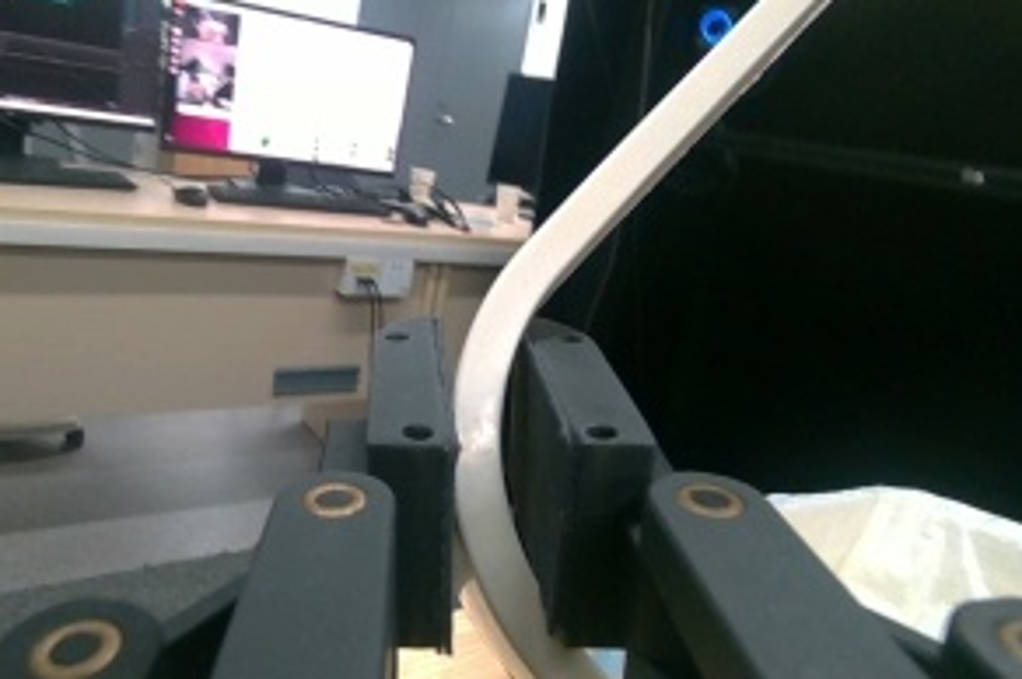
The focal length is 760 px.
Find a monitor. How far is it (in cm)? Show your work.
Pixel: (288, 85)
Edge pixels: (169, 75), (402, 124)
Apparent size = √((402 - 169)² + (124 - 75)²) = 238 px
True size ≈ 57.3 cm
Depth = focal length × true size / apparent size = 760 × 57.3 / 238 = 183.0 cm
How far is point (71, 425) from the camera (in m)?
1.932
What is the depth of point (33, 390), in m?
1.403
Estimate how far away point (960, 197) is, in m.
1.131
